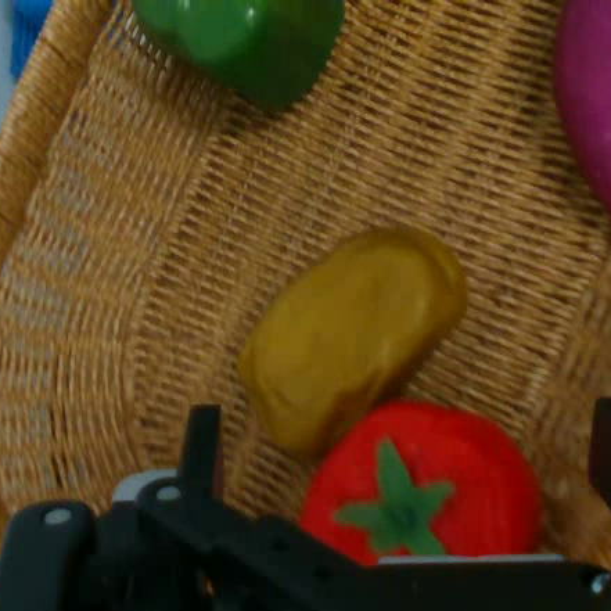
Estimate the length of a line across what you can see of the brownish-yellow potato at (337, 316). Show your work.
True span ≈ 5.1 cm
Edge pixels: (302, 274), (397, 388)
Apparent span = √((397 - 302)² + (388 - 274)²) = 148 px
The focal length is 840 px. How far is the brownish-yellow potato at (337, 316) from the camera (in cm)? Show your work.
Distance = focal length · true span / apparent span = 840 · 5.1 / 148 = 28.9 cm
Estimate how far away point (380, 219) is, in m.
0.33
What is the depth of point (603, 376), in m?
0.28
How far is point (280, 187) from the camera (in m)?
0.34
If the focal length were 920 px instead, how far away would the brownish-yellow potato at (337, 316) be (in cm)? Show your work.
Distance = focal length · true span / apparent span = 920 · 5.1 / 148 = 31.7 cm
